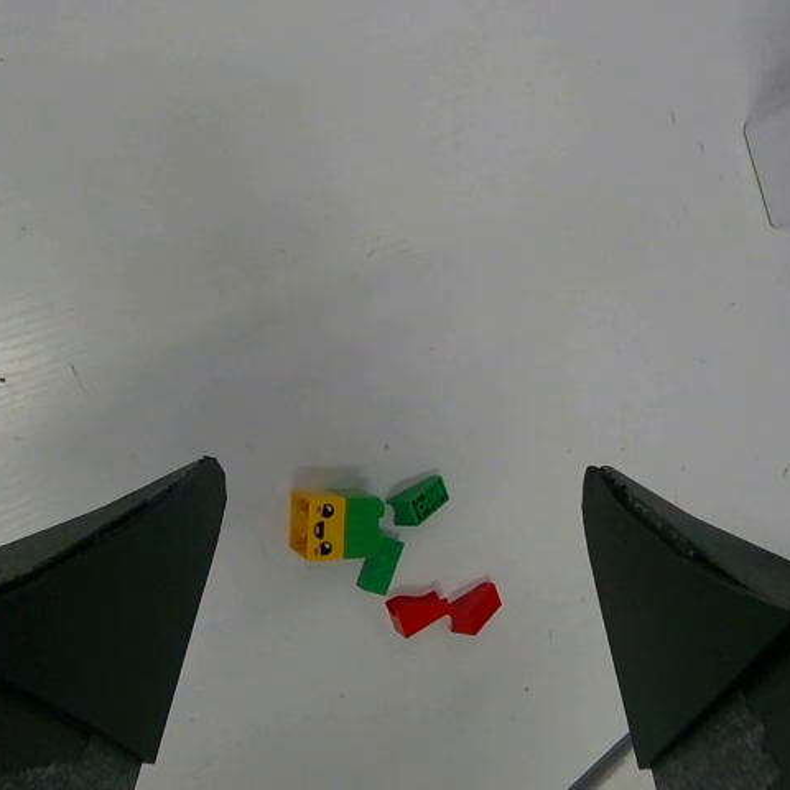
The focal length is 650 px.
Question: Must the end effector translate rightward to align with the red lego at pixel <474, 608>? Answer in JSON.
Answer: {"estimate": true}

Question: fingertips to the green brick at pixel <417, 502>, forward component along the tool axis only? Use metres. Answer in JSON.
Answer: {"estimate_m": 0.105}

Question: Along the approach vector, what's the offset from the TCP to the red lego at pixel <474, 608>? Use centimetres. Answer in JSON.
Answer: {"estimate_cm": 6.7}

